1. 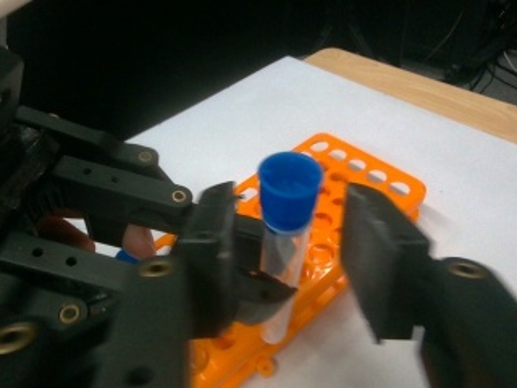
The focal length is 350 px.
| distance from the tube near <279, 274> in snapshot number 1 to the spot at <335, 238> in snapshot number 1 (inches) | 6.3 |
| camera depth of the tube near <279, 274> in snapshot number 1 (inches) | 4.6 |
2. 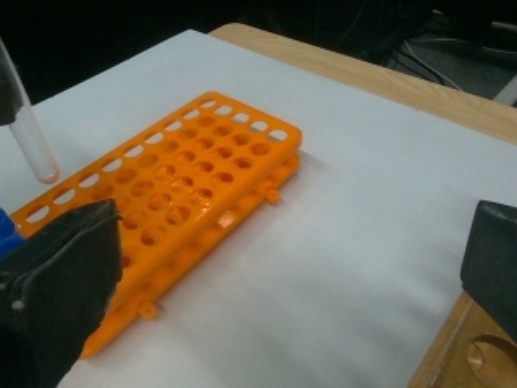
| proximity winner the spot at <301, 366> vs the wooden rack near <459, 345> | wooden rack near <459, 345> |
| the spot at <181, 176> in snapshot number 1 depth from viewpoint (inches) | 16.6 |
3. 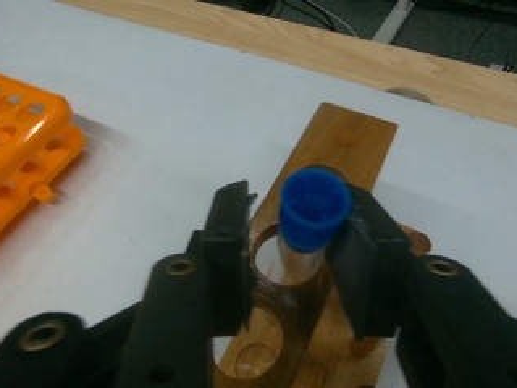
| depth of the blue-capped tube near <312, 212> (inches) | 3.0 |
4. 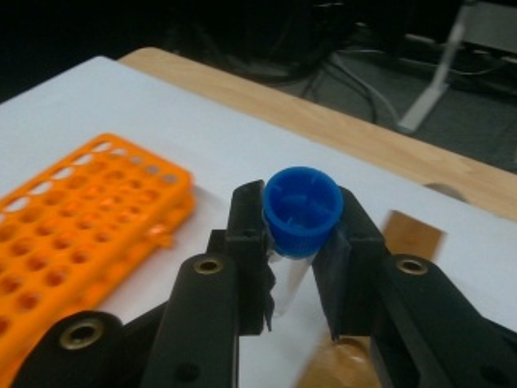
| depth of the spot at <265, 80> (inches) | 63.8 |
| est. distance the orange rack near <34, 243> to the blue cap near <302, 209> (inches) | 10.0 |
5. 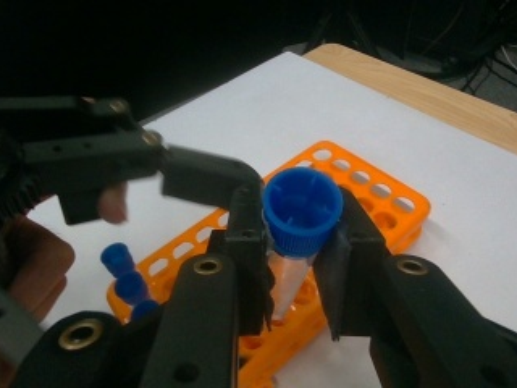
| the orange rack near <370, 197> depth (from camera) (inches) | 11.6 |
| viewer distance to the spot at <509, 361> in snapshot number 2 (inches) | 5.5 |
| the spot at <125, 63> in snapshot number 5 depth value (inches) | 33.9 |
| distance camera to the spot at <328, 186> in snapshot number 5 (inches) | 3.3 |
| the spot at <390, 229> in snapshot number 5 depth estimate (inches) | 10.9 |
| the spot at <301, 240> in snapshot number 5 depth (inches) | 3.2 |
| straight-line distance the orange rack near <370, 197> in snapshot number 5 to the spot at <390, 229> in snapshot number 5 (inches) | 1.2 |
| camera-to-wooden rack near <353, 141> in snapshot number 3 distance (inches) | 5.7 |
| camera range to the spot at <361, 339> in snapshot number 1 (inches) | 10.2 |
